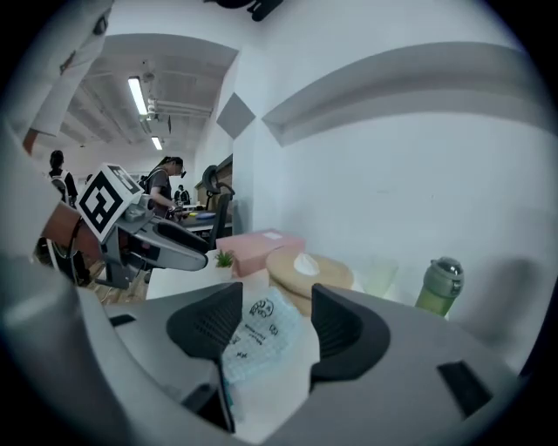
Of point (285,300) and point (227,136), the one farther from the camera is point (227,136).
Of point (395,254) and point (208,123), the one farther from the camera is point (208,123).
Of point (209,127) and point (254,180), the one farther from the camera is point (209,127).
